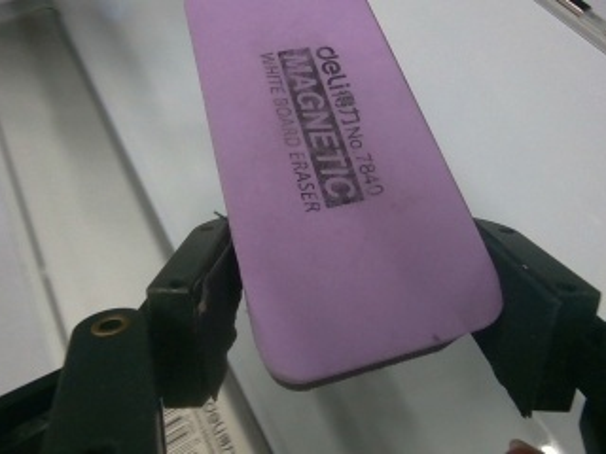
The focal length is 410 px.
- camera-to-spot at <508, 69> distance: 8.0 in
- camera-to-spot at <374, 224> distance: 3.0 in
- camera-to-spot at <506, 299> distance: 3.0 in
- camera-to-spot at <379, 279> distance: 2.9 in
- camera-to-spot at <38, 36> distance: 9.0 in
- camera-to-spot at <36, 173> distance: 7.3 in
